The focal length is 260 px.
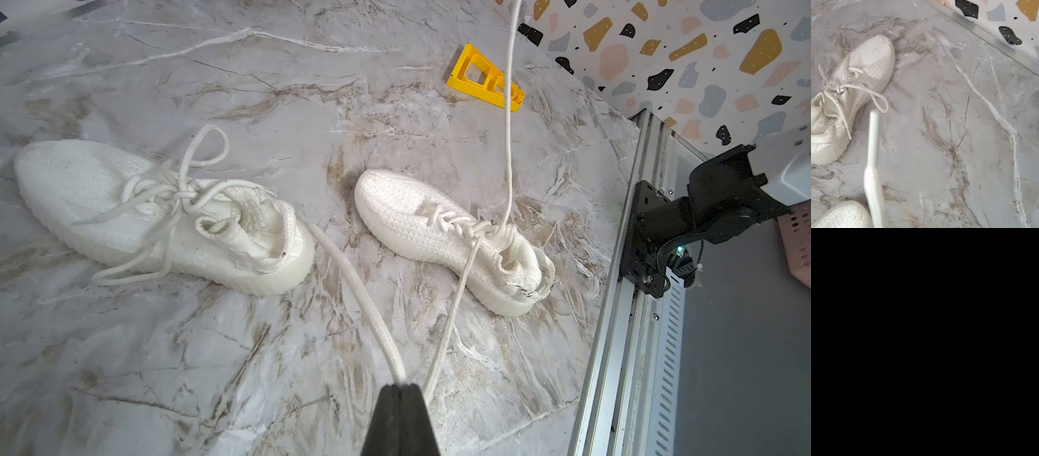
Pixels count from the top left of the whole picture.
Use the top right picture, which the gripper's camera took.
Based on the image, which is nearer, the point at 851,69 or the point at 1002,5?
the point at 851,69

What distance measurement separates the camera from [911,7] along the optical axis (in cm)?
54.6

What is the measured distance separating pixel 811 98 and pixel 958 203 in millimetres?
291

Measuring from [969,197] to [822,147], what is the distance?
22.1cm

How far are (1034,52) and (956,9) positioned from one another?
0.173 m

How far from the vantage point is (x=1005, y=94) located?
0.469 metres

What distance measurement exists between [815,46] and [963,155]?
1.108 ft

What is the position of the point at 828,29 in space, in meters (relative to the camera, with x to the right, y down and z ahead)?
(-0.201, -0.163, 0.509)

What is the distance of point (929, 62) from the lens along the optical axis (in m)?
0.489

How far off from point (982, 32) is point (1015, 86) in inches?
4.82

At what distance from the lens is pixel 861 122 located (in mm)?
429

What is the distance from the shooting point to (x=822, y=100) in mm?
369

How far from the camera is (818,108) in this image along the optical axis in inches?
13.97

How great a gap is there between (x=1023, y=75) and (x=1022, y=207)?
21.1 centimetres

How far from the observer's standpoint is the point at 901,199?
38.2 cm

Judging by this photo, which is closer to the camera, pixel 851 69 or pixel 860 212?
pixel 860 212

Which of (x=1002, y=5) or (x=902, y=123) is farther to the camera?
(x=1002, y=5)

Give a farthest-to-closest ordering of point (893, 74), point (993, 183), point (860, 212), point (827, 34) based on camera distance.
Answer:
point (827, 34), point (893, 74), point (993, 183), point (860, 212)

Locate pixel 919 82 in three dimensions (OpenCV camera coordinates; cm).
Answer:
(-1.3, -5.2, 46.7)

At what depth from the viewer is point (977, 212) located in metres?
0.384

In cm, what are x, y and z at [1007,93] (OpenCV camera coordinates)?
(13.5, -3.3, 46.9)

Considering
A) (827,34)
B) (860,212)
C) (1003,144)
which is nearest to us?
(860,212)

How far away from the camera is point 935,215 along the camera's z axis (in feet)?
1.238
